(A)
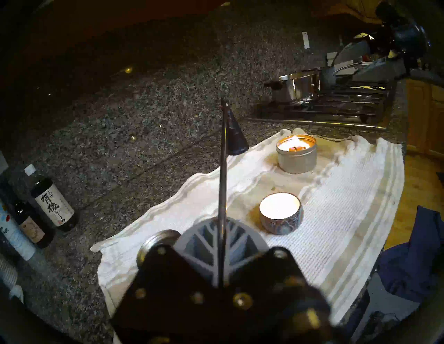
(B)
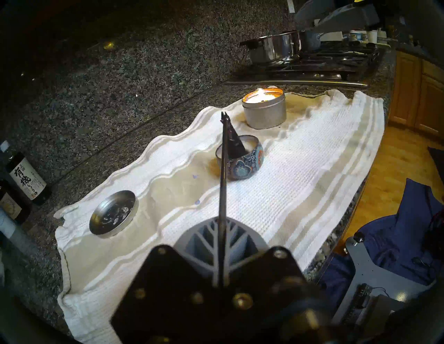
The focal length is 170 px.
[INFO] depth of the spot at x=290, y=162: 8.7 inches.
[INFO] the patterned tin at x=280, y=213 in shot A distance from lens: 8.7 inches.
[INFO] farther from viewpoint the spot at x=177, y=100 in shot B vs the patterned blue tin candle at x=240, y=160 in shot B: The spot at x=177, y=100 in shot B.
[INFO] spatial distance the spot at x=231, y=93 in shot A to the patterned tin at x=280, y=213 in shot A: 25.4 inches.
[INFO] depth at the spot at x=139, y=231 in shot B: 8.1 inches.
